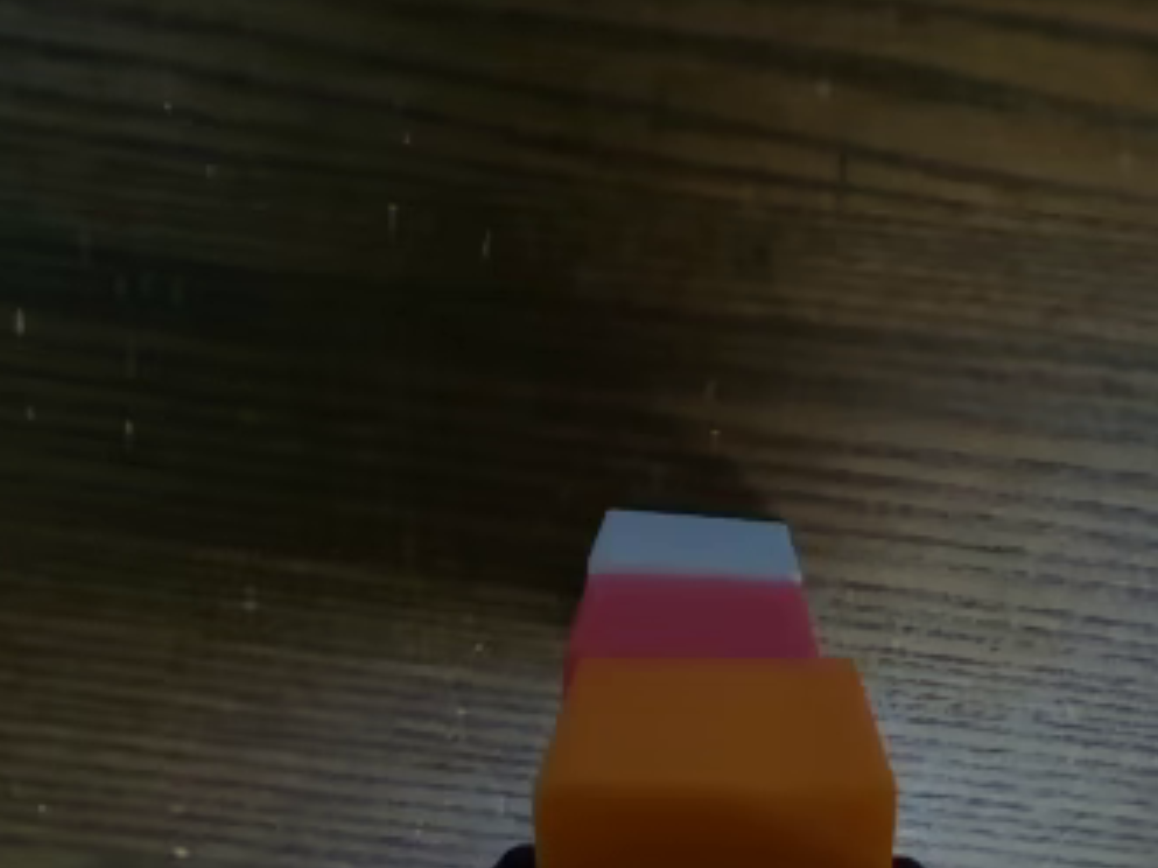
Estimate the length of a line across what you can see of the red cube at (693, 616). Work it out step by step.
Real size ≈ 2.7 cm
Edge pixels: (573, 630), (806, 604)
Apparent size = √((806 - 573)² + (630 - 604)²) = 234 px
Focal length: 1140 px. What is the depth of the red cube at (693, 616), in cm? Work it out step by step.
Distance from the camera = focal length × real size / apparent size = 1140 × 2.7 / 234 = 13.2 cm
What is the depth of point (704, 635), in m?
0.119
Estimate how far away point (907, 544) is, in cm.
16.2
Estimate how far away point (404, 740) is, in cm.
16.8
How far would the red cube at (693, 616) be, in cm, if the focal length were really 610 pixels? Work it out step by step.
Distance from the camera = focal length × real size / apparent size = 610 × 2.7 / 234 = 7.0 cm
